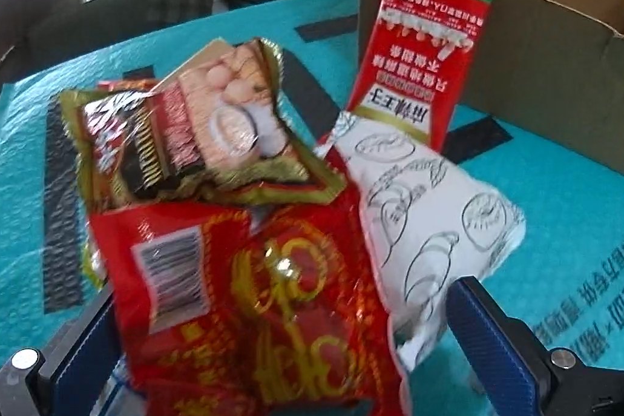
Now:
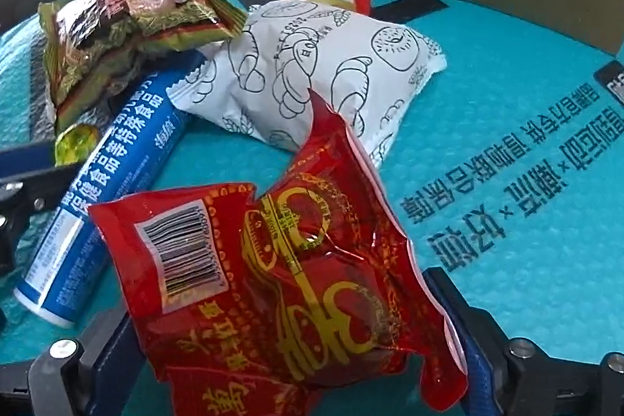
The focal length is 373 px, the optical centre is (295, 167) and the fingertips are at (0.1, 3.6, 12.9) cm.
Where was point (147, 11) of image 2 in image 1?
[228, 165]
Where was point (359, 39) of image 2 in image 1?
[450, 207]
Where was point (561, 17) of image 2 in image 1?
[616, 154]
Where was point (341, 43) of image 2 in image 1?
[432, 211]
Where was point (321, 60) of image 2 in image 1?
[408, 231]
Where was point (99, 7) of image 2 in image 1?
[160, 144]
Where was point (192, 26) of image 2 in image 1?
[278, 184]
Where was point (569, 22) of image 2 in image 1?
[622, 159]
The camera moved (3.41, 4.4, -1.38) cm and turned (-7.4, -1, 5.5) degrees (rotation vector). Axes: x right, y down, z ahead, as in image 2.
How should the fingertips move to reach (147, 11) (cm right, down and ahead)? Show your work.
Match in image 1: (228, 165)
Lens distortion: too large to triangulate
Depth by eye ~ 12.0 cm
Right of the camera ~ -5.4 cm
Down from the camera ~ -5.7 cm
From the fingertips = (right, down, depth) - fingertips = (-5.4, -5.7, 12.0) - (0.1, 3.6, 12.9) = (-5.5, -9.3, -0.9) cm
Would closing now pinch that exact spot? no
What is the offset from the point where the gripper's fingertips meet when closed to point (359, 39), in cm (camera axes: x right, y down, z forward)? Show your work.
Match in image 1: (450, 207)
Lens distortion: too large to triangulate
Depth by eye ~ 13.1 cm
Right of the camera ~ 2.4 cm
Down from the camera ~ -4.7 cm
From the fingertips = (right, down, depth) - fingertips = (2.4, -4.7, 13.1) - (0.1, 3.6, 12.9) = (2.3, -8.3, 0.2) cm
Would closing now pinch that exact spot? no
